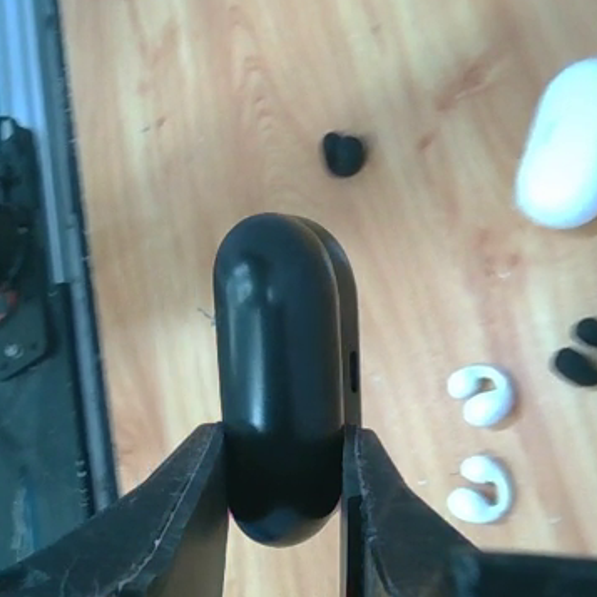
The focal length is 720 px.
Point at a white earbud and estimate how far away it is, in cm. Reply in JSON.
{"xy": [490, 403], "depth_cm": 29.8}
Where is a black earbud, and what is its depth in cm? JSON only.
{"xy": [584, 370], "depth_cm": 28.0}
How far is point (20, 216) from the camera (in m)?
0.55
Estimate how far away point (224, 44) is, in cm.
44.7
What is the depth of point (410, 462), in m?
0.33
